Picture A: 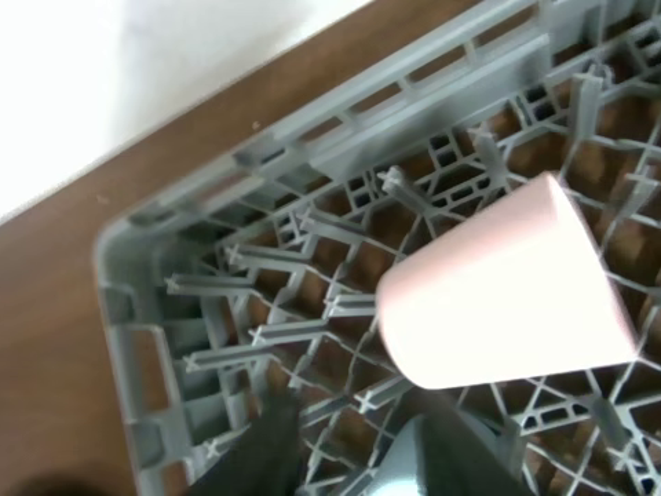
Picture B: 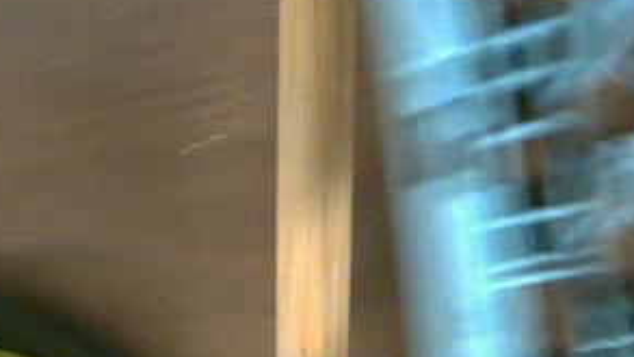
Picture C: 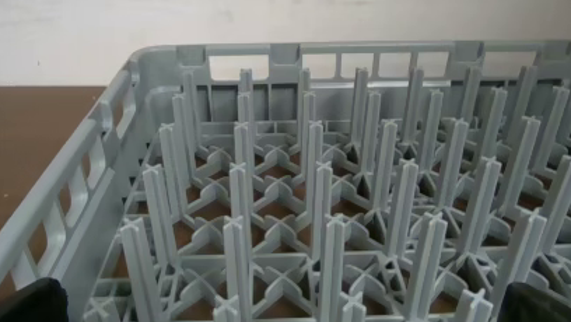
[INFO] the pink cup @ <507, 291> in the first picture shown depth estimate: 0.149 meters
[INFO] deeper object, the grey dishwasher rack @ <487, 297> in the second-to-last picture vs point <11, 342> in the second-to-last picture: Point <11, 342> in the second-to-last picture
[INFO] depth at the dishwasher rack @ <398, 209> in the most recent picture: 0.307 meters
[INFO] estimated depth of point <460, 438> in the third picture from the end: 0.069 meters
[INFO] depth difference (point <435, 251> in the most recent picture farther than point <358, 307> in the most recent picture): 0.054 meters
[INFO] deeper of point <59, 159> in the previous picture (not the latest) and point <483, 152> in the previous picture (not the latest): Point <59, 159> in the previous picture (not the latest)
